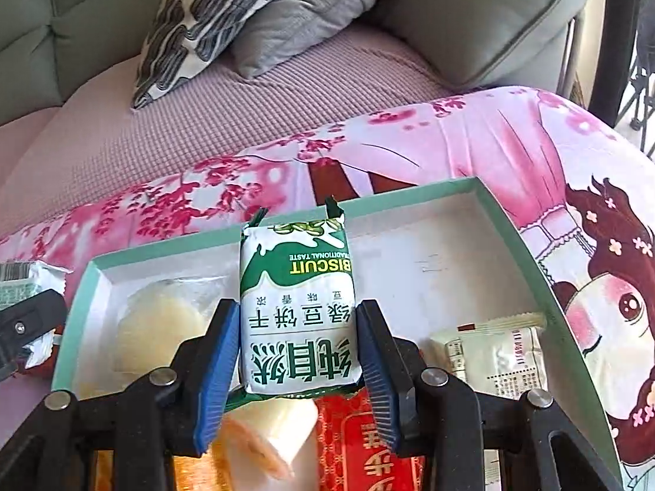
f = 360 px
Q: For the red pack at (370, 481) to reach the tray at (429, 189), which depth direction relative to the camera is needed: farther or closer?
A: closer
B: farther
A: B
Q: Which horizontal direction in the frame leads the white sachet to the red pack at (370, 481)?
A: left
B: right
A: A
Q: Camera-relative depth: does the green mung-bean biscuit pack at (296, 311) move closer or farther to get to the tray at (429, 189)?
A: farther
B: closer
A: A
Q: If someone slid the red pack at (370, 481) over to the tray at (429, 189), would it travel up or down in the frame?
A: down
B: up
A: B
